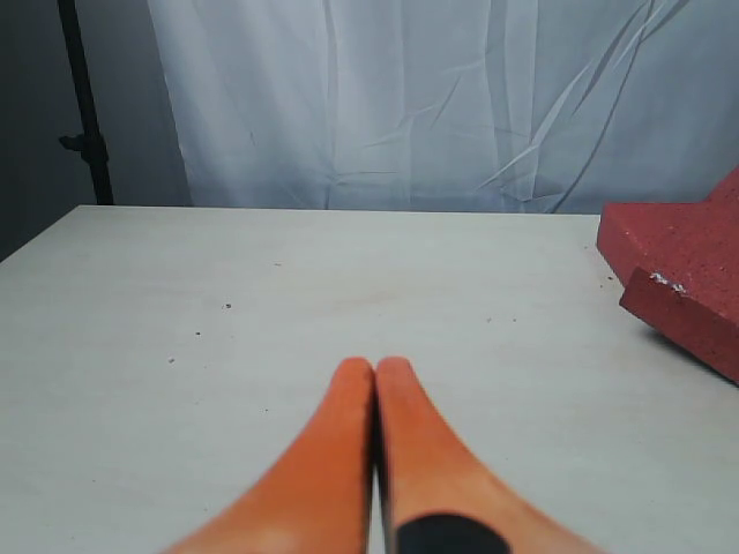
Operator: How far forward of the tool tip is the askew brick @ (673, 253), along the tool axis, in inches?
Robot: About 13.9 inches
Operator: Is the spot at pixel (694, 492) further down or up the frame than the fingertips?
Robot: Down
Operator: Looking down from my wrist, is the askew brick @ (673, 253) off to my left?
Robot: No
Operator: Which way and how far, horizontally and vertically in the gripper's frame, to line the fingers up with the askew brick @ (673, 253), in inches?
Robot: Right 10.1 inches; down 3.9 inches
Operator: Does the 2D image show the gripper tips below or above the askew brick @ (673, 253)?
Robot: Below
